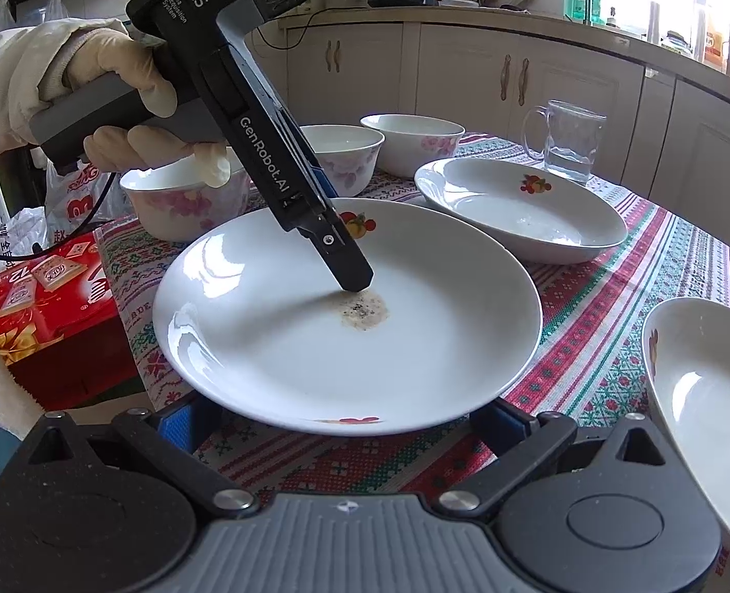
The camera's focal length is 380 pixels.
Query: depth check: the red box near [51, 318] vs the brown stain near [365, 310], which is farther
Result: Farther: the red box
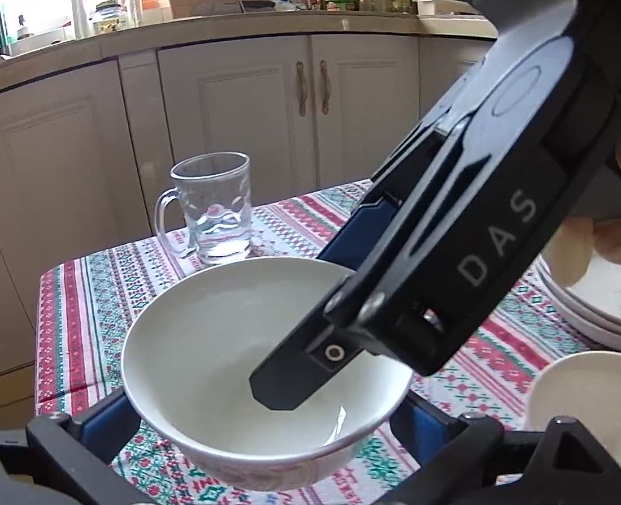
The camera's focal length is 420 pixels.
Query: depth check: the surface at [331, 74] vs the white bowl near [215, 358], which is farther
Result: Farther: the surface at [331, 74]
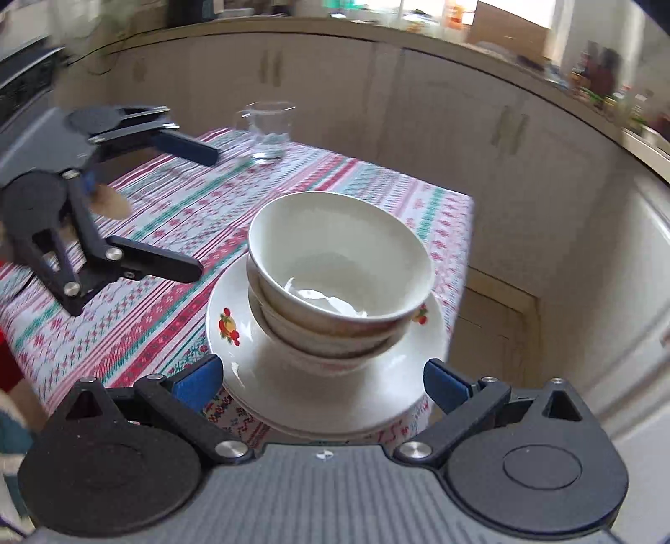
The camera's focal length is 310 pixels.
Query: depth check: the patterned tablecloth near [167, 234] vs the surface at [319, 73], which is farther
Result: Farther: the surface at [319, 73]
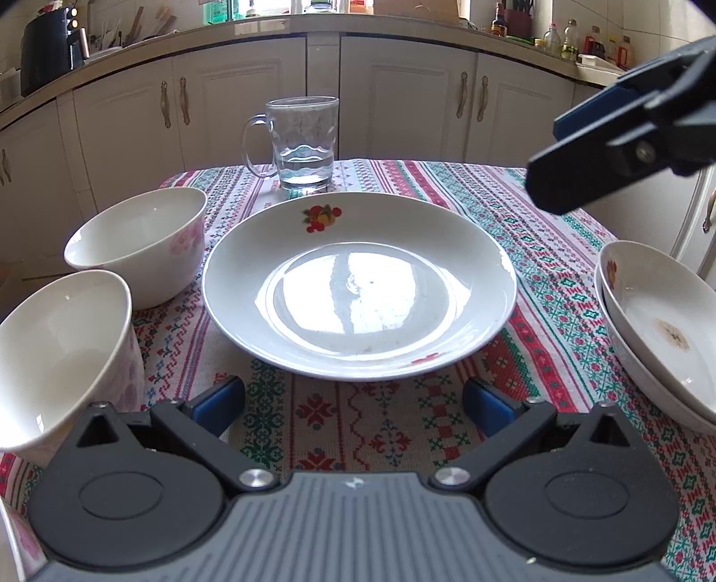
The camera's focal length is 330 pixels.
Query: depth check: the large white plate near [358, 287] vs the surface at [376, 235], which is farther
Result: Farther: the surface at [376, 235]
